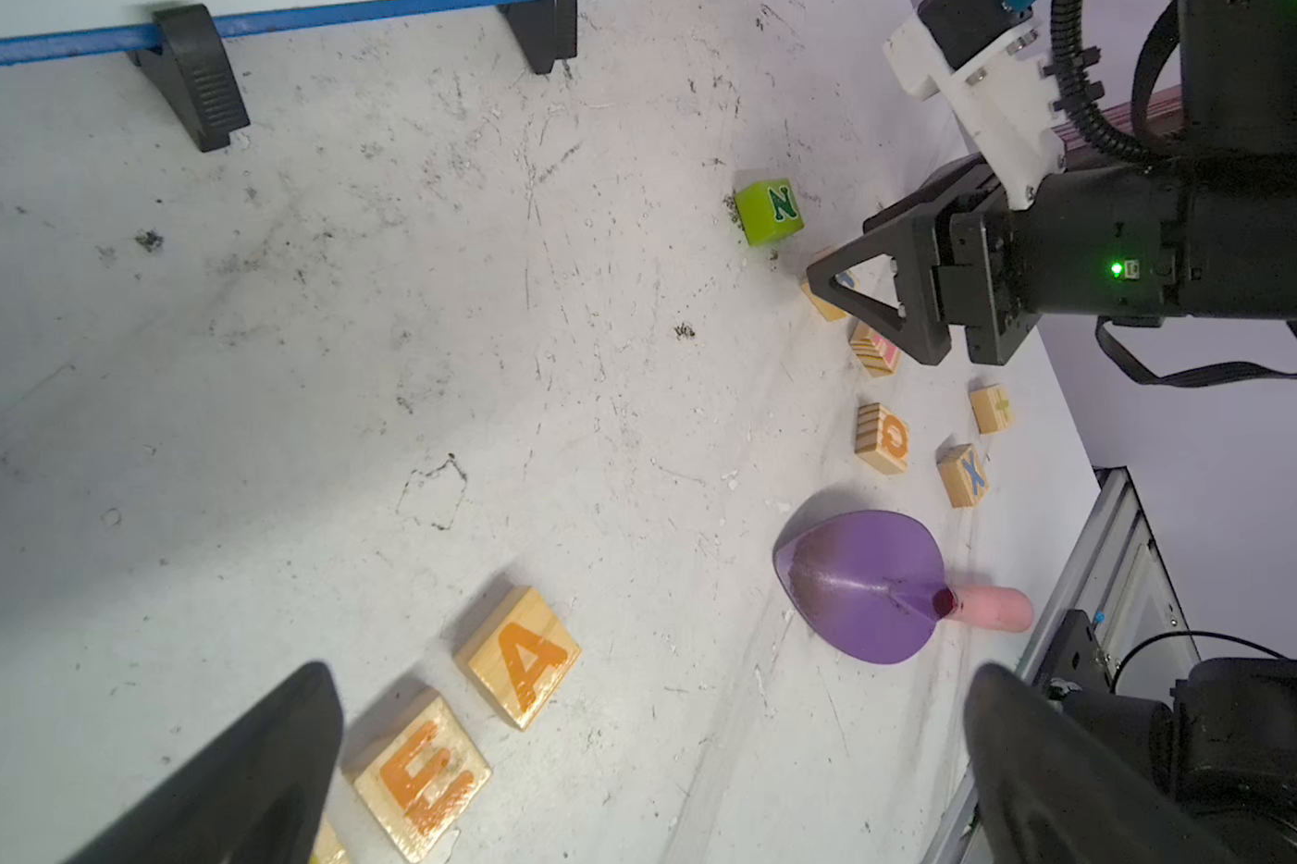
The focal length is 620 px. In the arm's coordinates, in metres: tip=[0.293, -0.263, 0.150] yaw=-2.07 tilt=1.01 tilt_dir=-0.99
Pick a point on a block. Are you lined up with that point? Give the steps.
Block: at (518, 657)
Where the gripper would land if it went straight down: (403, 651)
Offset right in the picture: about 0.032 m
Offset up in the picture: about -0.003 m
Picture right, in the arm's axes = (cos(yaw), sin(yaw)) = (cos(-2.07), sin(-2.07)) = (-0.479, -0.878)
Picture up, in the arm's axes = (-sin(yaw), cos(yaw)) = (0.878, -0.479)
Move = offset right * picture right + offset up * picture up = 0.032 * (-0.479, -0.878) + (-0.003) * (0.878, -0.479) = (-0.018, -0.027) m
New position = tip + move = (0.293, -0.263) + (-0.018, -0.027) = (0.275, -0.290) m
Distance to move = sqrt((-0.018)^2 + (-0.027)^2) = 0.032 m
Lined up (within 0.02 m)? 0.032 >= 0.02, so no
